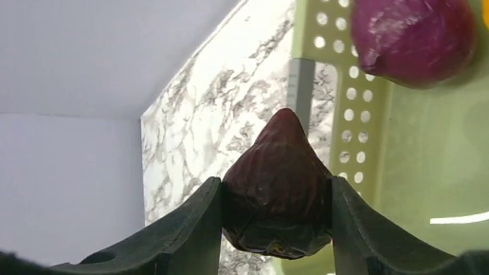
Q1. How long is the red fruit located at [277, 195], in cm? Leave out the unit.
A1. 5.9

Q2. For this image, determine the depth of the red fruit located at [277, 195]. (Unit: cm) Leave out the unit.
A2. 12.8

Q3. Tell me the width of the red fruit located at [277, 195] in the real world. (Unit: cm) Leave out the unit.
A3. 3.9

